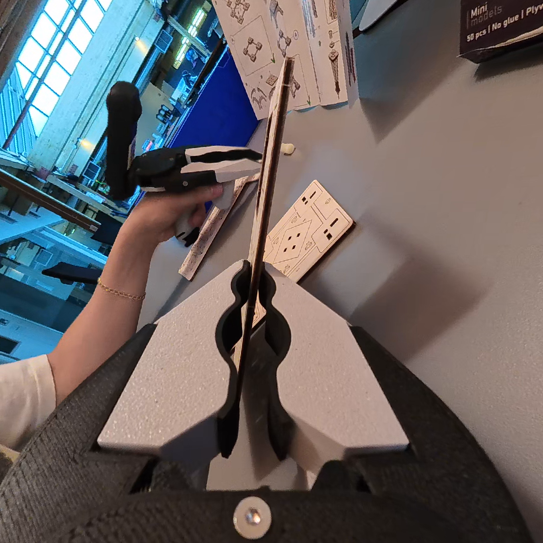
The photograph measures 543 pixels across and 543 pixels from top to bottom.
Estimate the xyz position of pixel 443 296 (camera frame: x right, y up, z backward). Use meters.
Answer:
(0.067, -0.011, -0.131)

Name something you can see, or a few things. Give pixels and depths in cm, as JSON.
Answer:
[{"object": "thin wooden sheet", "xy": [270, 158], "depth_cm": 10.6}]

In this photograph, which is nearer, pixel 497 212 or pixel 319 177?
pixel 497 212

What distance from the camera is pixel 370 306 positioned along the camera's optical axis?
0.519 ft

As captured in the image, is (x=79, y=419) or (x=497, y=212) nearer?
(x=79, y=419)

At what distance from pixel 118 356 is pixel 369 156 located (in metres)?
0.211

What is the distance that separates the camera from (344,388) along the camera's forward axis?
7.5cm

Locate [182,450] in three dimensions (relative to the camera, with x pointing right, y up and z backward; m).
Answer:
(-0.018, -0.037, -0.062)

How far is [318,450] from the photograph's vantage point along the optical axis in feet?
0.213

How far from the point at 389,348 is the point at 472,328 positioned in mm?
32

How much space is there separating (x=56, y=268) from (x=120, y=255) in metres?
1.222

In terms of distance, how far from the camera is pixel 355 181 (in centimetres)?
22.9

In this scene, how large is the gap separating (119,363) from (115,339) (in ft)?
1.329

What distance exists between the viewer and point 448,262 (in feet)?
0.451

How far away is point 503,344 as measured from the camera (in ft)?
0.345

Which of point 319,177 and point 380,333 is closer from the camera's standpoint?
point 380,333

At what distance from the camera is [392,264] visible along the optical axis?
0.162 metres

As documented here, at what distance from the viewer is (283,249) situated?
0.258 meters
